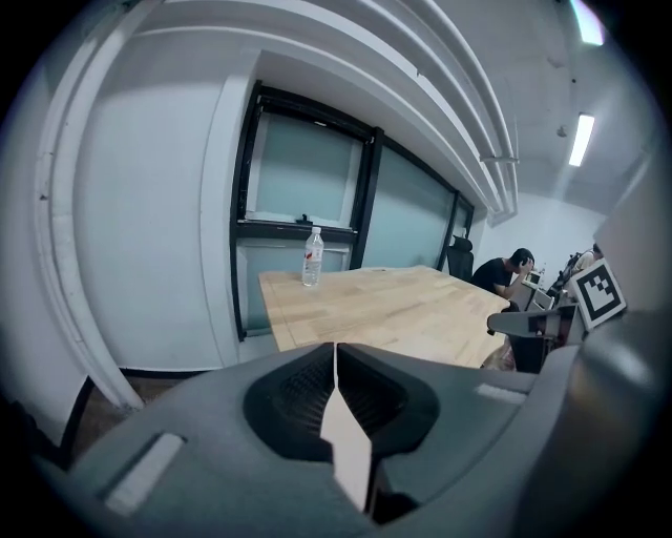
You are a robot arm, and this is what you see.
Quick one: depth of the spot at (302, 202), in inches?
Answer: 41.0
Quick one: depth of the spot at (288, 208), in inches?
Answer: 39.7
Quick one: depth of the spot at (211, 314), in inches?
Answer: 25.4
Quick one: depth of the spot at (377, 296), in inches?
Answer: 24.4
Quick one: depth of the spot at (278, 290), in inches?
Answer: 21.5
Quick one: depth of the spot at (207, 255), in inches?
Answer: 22.2
